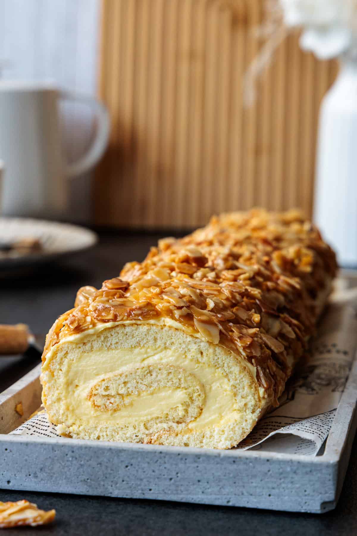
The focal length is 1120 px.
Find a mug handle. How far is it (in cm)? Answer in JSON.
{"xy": [98, 139], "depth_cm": 106.7}
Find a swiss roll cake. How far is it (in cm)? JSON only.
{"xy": [191, 334], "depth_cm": 49.5}
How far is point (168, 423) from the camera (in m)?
0.506
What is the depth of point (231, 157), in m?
1.138
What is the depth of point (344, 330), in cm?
67.9
